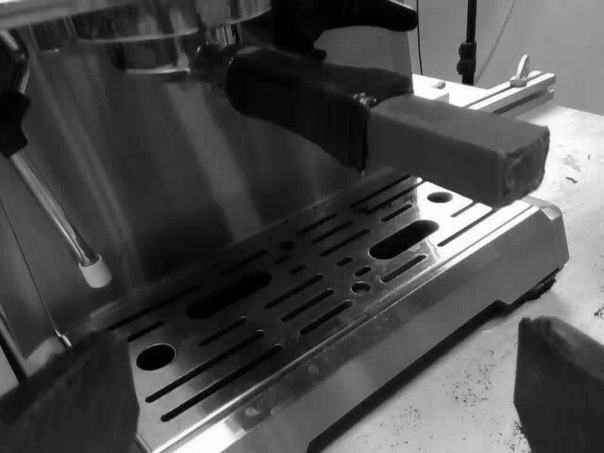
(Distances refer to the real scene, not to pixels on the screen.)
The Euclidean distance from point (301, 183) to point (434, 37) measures fifty-three inches.
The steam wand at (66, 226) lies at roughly eleven inches from the camera.
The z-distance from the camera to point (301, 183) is fifteen inches.
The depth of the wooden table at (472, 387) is thirteen inches.
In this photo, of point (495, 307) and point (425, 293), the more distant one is point (495, 307).
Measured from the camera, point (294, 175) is fifteen inches away.
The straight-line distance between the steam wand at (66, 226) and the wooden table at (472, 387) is nine inches.
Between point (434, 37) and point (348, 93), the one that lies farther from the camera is point (434, 37).
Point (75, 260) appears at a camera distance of twelve inches.
